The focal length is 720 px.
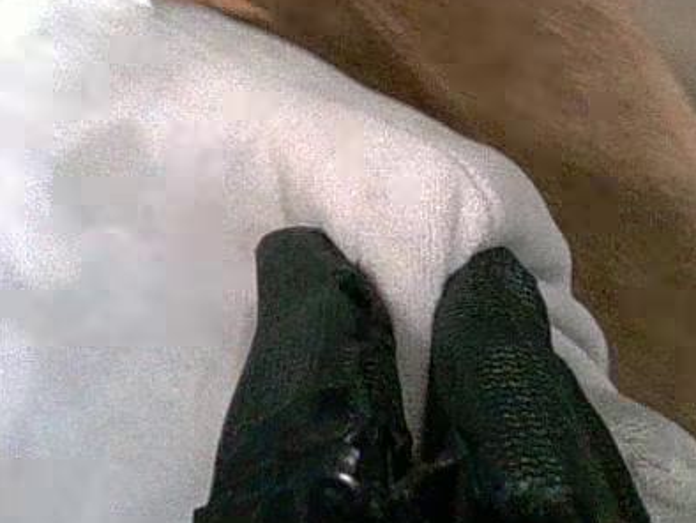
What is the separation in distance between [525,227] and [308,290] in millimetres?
30

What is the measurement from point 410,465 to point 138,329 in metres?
0.08

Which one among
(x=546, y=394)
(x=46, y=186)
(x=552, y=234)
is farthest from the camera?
(x=46, y=186)

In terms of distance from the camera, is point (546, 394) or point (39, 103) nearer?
point (546, 394)

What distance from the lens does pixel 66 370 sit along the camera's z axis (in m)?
0.15

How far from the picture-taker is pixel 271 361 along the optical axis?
0.229 feet

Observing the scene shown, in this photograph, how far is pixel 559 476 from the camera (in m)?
0.06

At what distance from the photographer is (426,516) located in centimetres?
6.6

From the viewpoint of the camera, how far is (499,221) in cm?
8.3

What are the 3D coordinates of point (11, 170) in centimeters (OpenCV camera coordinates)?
(-8.5, -2.3, 17.8)

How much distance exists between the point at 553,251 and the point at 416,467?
4.2 centimetres

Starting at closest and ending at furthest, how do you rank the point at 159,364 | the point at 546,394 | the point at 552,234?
the point at 546,394 < the point at 552,234 < the point at 159,364

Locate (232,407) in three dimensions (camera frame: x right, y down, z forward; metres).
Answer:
(-0.011, 0.014, 0.071)

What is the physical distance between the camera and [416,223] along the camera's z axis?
0.08m

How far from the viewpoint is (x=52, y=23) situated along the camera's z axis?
187mm

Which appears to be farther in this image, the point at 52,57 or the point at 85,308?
the point at 52,57

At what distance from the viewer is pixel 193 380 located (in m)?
0.12

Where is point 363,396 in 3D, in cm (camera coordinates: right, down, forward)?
(0.1, 1.2, 6.4)

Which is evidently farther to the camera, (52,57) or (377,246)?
(52,57)

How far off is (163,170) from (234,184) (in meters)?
0.02

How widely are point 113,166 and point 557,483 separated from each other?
0.12 m

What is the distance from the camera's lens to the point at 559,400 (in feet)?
0.22
